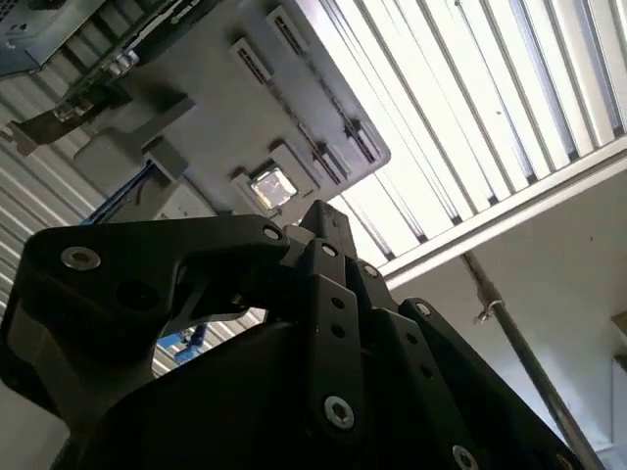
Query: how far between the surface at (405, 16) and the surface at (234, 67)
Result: 14.1 cm
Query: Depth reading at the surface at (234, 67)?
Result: 31.6 cm
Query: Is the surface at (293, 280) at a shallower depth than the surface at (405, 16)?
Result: yes
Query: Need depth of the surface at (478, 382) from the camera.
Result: 9.2 cm
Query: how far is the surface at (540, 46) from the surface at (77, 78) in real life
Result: 38.9 cm
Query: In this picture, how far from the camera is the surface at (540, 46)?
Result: 31.2 cm
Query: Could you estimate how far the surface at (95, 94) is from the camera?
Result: 29.2 cm
